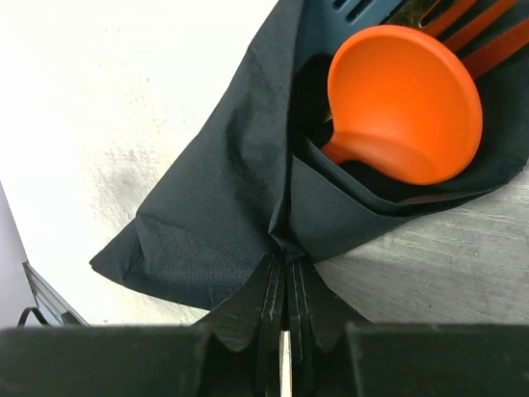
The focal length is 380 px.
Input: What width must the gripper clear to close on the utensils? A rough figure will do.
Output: Somewhere near 0.04 m.
